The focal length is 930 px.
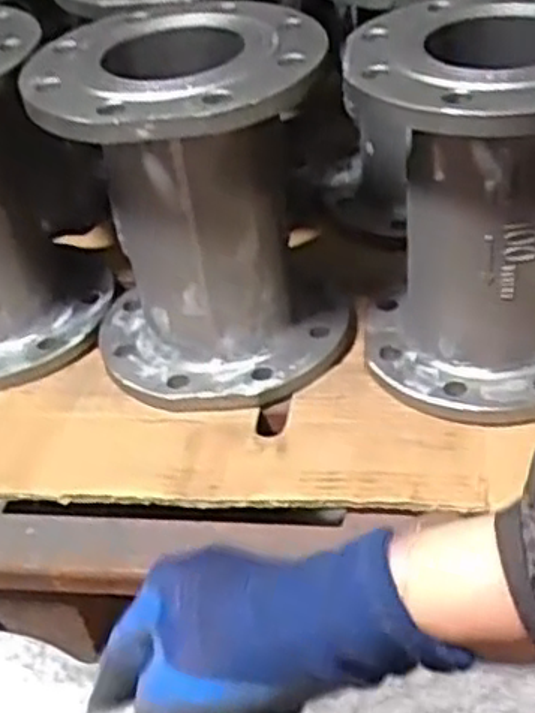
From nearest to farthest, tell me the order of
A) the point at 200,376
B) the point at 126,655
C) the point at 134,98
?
the point at 126,655
the point at 134,98
the point at 200,376

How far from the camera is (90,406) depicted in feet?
2.474

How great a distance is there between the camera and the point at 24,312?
2.632 ft

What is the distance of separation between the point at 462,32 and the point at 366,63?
0.288 feet

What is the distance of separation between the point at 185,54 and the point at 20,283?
0.778 feet

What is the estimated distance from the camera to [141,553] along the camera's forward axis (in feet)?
2.128

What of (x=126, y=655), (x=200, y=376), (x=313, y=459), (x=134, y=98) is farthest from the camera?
(x=200, y=376)

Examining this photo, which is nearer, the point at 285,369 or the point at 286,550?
the point at 286,550

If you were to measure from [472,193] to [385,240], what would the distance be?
10.15 inches

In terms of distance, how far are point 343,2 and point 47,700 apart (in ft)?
1.910

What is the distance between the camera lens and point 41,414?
756mm

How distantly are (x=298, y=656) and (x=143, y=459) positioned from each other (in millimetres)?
397

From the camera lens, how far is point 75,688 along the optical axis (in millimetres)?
451

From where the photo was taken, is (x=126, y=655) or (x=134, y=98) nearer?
(x=126, y=655)

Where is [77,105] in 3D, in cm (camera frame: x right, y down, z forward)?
(-12.1, -16.0, 61.3)

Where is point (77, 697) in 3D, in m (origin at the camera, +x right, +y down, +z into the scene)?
(-0.093, 0.166, 0.445)

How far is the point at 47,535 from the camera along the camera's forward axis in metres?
0.669

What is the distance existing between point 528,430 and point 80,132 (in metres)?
0.377

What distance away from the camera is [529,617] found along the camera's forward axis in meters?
0.299

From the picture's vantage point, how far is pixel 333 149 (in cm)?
102.0

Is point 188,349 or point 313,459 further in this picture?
point 188,349

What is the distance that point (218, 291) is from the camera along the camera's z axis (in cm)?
72.2

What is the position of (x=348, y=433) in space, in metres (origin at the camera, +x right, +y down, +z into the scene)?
(0.062, 0.059, 0.702)
